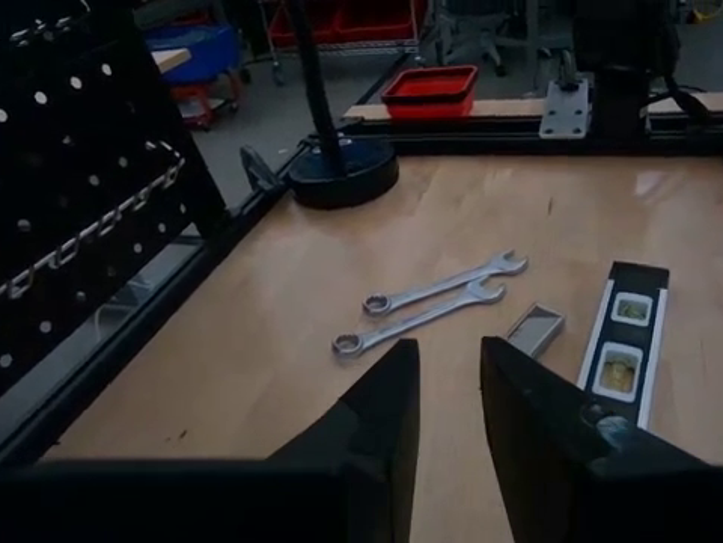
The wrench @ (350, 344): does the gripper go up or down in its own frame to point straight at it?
down

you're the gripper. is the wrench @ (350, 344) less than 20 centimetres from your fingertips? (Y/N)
N

